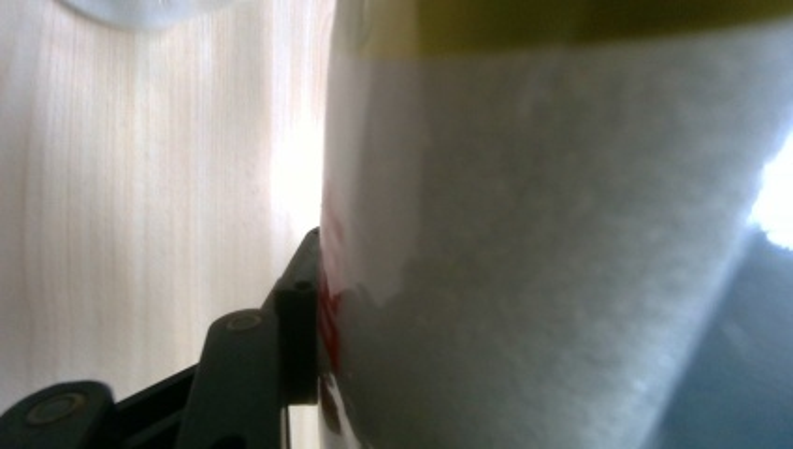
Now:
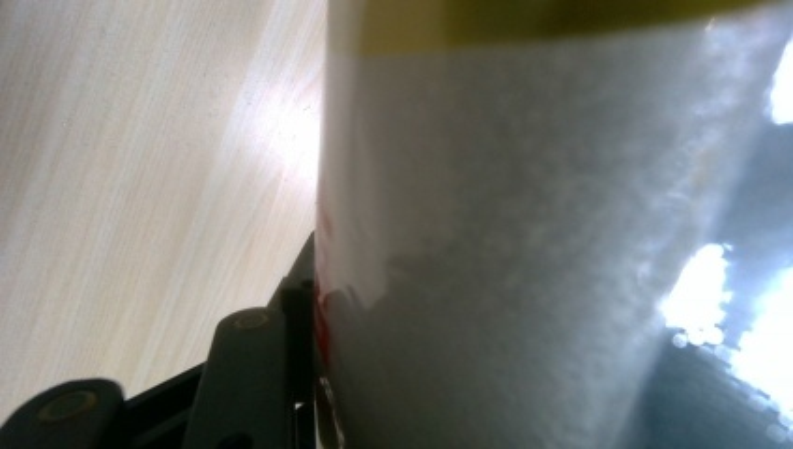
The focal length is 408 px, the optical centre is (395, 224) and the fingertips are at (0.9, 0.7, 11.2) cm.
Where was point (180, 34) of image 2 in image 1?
[205, 133]
